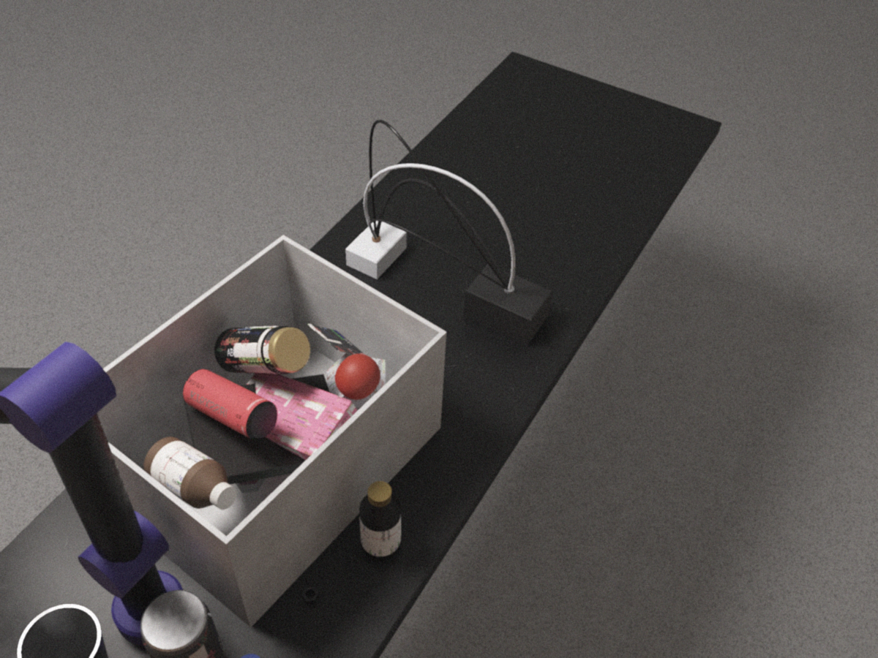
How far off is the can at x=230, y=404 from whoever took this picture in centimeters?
115 cm
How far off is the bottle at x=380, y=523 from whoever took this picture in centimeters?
114 cm
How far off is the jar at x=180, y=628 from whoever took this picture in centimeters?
100 cm
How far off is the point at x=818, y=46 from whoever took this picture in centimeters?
381 cm
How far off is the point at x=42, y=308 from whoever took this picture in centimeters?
267 cm
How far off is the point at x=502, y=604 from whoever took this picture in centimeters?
210 cm
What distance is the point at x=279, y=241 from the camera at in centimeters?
131 cm
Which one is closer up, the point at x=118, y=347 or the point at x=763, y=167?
the point at x=118, y=347
